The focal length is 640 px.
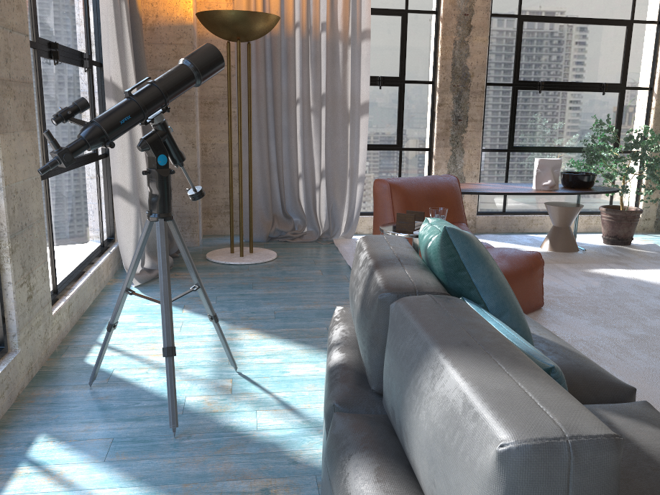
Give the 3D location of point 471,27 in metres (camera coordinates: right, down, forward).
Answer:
(1.31, -2.02, 5.88)

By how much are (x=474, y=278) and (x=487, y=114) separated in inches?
181

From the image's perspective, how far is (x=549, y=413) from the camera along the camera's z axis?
1.02m

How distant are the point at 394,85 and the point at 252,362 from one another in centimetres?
375

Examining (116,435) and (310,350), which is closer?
(116,435)

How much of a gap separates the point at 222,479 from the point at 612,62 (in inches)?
228

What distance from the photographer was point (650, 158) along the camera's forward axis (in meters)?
5.29

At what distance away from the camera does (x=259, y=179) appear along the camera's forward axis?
5.72m

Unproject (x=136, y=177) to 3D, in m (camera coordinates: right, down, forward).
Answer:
(-1.25, -0.45, 4.14)

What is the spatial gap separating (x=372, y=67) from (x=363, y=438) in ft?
16.0

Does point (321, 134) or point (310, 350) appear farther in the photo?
point (321, 134)

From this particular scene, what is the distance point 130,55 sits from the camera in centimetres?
405

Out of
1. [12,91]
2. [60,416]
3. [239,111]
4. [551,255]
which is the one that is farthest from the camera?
[551,255]

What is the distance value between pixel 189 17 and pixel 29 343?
324cm

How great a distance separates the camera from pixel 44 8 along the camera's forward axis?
3269 millimetres

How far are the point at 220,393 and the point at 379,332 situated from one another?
1.12m

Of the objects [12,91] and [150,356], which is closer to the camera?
[12,91]

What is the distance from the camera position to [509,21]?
19.7 feet

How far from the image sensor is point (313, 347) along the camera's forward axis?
3.20m

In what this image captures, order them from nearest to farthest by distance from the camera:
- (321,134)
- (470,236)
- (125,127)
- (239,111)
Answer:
(470,236)
(125,127)
(239,111)
(321,134)

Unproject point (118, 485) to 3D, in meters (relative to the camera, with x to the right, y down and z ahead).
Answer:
(-0.66, 0.75, 2.00)

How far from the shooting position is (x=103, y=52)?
3.75 metres

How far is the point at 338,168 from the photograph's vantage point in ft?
18.7
